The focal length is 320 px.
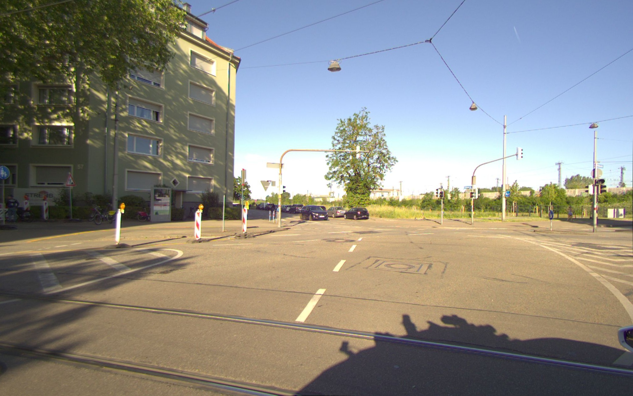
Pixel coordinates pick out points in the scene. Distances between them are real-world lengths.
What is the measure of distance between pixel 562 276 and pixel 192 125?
3150cm

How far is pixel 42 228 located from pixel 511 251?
62.8 ft

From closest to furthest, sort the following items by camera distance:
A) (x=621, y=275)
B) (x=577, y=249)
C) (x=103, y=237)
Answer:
1. (x=621, y=275)
2. (x=577, y=249)
3. (x=103, y=237)

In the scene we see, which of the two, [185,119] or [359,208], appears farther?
[359,208]

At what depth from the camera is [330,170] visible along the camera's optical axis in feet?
176

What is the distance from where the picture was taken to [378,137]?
47.1 m

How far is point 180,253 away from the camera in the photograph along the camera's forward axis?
883 centimetres

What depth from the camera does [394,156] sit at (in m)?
52.7

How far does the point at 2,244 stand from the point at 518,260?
1578 cm

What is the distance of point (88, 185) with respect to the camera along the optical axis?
24.0 meters

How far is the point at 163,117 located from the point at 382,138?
30959 millimetres

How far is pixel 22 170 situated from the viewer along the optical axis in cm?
2372

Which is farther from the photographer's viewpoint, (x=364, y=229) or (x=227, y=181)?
(x=227, y=181)

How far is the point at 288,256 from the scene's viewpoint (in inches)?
340

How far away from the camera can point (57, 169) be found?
24.1 metres

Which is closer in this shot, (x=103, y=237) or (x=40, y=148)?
(x=103, y=237)

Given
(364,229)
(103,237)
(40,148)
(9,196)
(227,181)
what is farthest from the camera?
(227,181)

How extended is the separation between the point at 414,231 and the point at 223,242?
8.78 meters

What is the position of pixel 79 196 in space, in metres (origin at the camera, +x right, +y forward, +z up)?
(-17.54, 23.75, 0.25)

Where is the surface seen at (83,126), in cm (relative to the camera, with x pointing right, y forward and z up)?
(-1724, 2374, 521)

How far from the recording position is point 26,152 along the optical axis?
23.7m

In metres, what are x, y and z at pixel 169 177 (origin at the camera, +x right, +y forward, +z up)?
(-13.50, 29.36, 1.98)

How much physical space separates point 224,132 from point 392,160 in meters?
28.9
